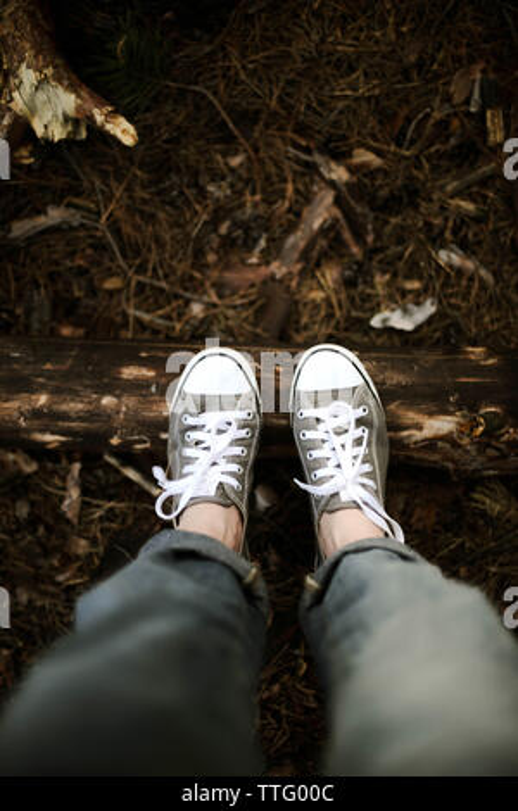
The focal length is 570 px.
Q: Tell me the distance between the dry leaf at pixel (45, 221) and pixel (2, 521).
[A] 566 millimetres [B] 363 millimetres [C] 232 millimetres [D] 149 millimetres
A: B
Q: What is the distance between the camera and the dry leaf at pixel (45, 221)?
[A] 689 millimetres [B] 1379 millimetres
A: A
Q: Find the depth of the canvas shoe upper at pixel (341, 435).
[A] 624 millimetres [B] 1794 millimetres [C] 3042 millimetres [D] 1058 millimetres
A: A
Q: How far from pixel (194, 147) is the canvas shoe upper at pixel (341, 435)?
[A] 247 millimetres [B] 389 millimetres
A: B
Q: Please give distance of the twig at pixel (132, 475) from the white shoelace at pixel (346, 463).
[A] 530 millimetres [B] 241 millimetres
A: B
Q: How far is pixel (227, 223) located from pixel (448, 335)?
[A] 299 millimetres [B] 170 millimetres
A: A
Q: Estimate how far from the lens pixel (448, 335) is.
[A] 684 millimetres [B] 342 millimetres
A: A
